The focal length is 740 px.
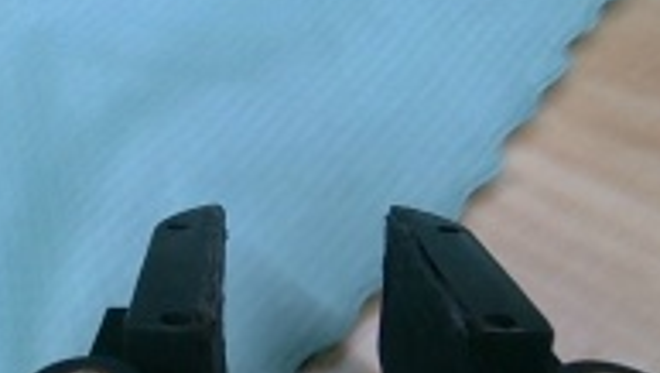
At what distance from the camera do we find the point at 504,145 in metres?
0.145

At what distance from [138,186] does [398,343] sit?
6.8 centimetres

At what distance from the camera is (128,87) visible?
0.152 metres

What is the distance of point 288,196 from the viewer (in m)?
0.137

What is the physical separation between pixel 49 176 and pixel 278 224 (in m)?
0.046

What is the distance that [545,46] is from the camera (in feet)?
0.522

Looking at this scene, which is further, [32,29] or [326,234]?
[32,29]

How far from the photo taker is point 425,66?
156 millimetres

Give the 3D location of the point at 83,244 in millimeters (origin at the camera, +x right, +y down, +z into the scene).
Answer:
(-45, 10, 130)

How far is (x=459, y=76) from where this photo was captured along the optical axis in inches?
6.07

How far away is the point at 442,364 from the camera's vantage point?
0.246ft

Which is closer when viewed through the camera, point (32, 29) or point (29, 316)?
point (29, 316)

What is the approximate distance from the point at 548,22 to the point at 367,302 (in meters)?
0.076

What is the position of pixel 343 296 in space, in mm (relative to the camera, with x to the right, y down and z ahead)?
(2, 19, 125)

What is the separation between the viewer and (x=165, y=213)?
13.4cm

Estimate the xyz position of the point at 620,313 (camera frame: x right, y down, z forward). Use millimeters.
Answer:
(47, 21, 125)

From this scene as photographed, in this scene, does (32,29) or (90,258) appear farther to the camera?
(32,29)

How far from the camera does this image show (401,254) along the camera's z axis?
0.088m

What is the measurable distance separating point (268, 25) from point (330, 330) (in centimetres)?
7.2

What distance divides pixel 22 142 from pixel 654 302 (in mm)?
119

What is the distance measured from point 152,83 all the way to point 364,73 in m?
0.044
